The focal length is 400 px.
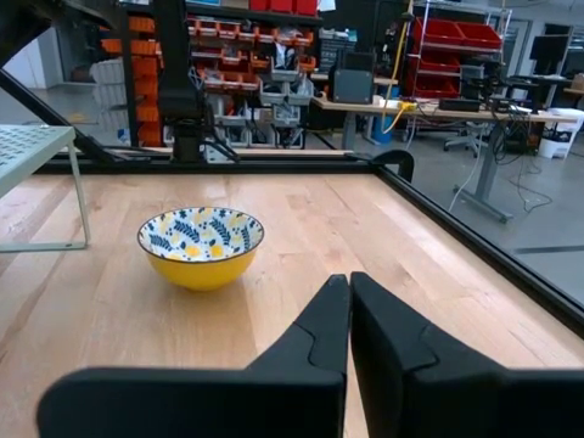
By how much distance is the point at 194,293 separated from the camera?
0.393 meters

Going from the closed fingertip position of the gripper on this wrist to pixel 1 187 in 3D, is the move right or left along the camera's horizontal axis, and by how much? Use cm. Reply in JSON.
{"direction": "left", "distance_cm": 20.8}

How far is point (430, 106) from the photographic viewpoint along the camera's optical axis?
8.693ft

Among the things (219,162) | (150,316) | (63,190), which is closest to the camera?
(150,316)

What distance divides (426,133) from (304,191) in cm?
492.8

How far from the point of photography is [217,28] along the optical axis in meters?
2.326

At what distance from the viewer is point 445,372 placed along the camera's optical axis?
5.6 centimetres

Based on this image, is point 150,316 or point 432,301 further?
point 432,301

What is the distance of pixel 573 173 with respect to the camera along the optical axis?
13.736 feet

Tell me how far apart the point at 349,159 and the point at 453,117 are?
6.796 ft

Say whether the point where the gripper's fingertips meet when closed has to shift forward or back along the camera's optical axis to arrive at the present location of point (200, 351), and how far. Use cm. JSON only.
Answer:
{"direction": "forward", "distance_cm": 21.3}

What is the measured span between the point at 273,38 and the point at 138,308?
7.592 feet

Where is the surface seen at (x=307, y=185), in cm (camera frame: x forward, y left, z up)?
(72.6, -2.8, 6.1)

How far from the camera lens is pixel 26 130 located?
0.384 metres

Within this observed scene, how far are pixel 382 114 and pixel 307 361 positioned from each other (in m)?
2.648

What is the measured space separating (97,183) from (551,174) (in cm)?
463.0

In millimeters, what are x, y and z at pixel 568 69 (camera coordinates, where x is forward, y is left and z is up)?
(4329, -3147, 1696)

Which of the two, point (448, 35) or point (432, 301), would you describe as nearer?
point (432, 301)

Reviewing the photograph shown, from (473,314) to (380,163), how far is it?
0.477 metres

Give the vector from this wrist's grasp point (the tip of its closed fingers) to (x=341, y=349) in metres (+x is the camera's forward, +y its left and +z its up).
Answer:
(-0.045, 0.007, -0.002)

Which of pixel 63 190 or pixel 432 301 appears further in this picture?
pixel 63 190

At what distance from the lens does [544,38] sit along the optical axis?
157.86 inches

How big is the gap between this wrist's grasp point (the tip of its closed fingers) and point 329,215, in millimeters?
489

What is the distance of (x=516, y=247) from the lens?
246.2cm

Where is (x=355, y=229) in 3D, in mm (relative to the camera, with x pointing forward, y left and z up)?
(557, -91, -15)

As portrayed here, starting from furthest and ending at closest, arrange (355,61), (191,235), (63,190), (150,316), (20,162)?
(355,61) > (63,190) > (191,235) > (150,316) > (20,162)

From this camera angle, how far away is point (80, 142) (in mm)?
696
